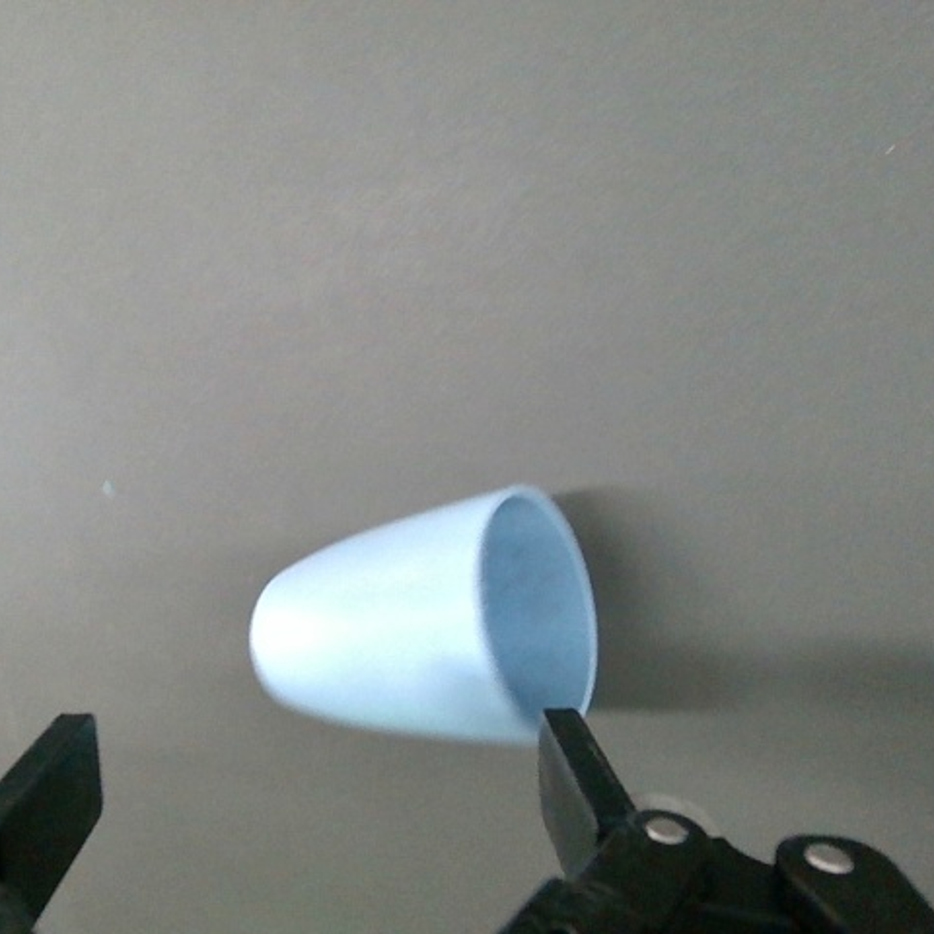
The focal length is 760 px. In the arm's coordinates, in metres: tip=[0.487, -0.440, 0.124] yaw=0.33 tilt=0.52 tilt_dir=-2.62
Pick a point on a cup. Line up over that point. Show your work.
Cup: pixel (423, 619)
Spot straight below the gripper: (430, 663)
Error right in the image ≈ -0.003 m
Error up in the image ≈ 0.012 m
Image right, in the arm's axes = (cos(yaw), sin(yaw)) = (cos(0.33), sin(0.33)) = (0.946, 0.324)
Image up, in the arm's axes = (-sin(yaw), cos(yaw)) = (-0.324, 0.946)
Move = error right × image right + error up × image up = -0.003 × (0.946, 0.324) + 0.012 × (-0.324, 0.946) = (-0.007, 0.010) m
Goal = tip + move = (0.487, -0.440) + (-0.007, 0.010) = (0.480, -0.430) m
Distance to move = √((-0.007)² + 0.010²) = 0.012 m
Lined up before moving (within 0.02 m)? 0.012 < 0.02, so yes
